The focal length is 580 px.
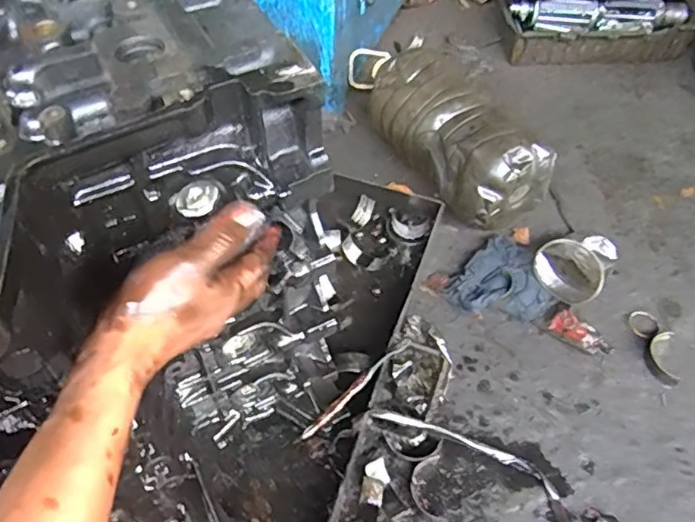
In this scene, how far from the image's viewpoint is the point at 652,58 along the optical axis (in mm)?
1269

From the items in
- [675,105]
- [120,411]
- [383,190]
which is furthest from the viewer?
[675,105]

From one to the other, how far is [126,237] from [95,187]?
5.3cm

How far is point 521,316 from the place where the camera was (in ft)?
2.781

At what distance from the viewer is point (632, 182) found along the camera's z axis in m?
1.039

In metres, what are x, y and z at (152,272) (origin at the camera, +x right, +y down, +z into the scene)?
(-0.117, 0.007, 0.350)

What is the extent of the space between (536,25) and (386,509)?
984mm

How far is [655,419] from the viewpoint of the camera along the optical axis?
765 mm

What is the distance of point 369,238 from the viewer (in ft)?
3.039

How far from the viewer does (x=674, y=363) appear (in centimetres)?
80.8

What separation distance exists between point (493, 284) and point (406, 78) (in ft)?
1.214

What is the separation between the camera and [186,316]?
1.171ft

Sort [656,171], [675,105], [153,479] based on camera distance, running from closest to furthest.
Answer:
[153,479] < [656,171] < [675,105]

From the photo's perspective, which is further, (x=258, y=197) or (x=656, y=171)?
(x=656, y=171)

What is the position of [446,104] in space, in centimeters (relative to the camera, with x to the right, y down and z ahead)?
(15.3, -24.2, 90.6)

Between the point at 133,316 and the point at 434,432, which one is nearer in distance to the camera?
the point at 133,316

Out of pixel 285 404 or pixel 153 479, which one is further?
pixel 285 404

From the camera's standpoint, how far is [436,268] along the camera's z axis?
0.897m

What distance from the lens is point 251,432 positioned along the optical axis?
760 mm

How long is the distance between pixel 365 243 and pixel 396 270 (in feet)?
0.254

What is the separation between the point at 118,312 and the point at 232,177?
136 millimetres

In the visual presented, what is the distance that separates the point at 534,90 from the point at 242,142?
0.925m

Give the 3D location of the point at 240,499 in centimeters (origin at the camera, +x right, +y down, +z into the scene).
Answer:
(-12.2, 27.2, 66.6)
